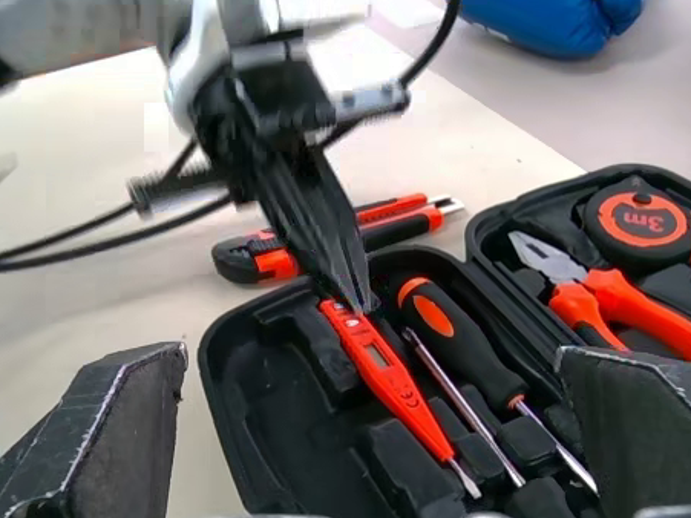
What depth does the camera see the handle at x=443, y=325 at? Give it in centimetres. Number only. 28.6
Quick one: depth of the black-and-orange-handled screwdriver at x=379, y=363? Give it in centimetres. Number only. 27.5
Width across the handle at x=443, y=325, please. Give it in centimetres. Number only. 2.4
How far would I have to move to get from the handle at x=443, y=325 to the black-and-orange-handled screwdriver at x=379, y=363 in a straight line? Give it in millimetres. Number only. 37
